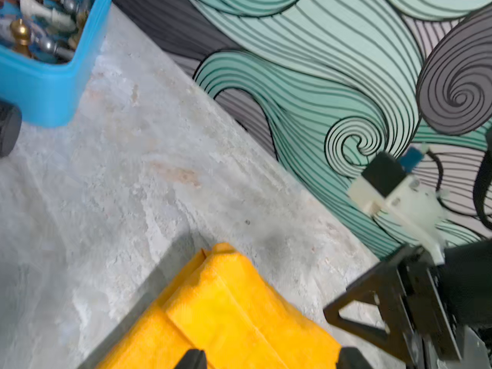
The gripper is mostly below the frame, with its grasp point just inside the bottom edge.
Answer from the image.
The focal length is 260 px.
range to the yellow cloth seen at x=219, y=311 from gripper tips	0.15 meters
